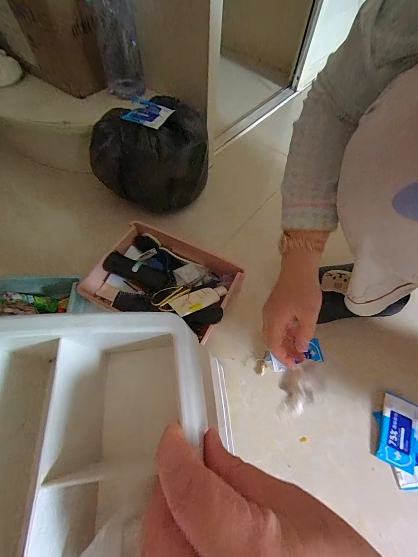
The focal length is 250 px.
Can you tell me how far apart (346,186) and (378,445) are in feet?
1.382

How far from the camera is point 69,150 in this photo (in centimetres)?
66.7

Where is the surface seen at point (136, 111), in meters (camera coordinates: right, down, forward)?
(-0.145, -0.337, 0.523)

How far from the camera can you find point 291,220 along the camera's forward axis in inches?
13.42

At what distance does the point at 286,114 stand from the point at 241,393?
37.38 inches

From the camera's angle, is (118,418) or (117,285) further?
(117,285)

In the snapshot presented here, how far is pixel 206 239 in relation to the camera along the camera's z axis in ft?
2.051

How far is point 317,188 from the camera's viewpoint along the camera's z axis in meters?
0.312

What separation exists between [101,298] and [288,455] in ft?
1.400

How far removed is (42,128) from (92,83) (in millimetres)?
232

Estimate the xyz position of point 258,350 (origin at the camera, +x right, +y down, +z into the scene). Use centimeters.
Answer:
(9.6, 13.9, 48.3)

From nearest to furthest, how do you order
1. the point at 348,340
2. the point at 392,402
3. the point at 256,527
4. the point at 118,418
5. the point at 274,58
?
1. the point at 256,527
2. the point at 118,418
3. the point at 392,402
4. the point at 348,340
5. the point at 274,58

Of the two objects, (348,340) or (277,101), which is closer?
(348,340)

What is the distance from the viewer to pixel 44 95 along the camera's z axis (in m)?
0.614

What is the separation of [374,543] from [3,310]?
2.143 feet

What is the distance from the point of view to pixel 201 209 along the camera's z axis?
669 millimetres

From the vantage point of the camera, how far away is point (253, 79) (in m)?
1.021

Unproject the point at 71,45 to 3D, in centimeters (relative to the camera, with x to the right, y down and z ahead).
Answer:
(-31.7, -54.0, 60.5)

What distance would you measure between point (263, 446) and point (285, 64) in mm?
1510

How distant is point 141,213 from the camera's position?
63.2 centimetres

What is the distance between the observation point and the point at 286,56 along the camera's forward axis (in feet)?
3.745

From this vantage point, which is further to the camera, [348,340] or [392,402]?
[348,340]

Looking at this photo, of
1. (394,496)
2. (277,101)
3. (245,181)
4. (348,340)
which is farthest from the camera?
(277,101)
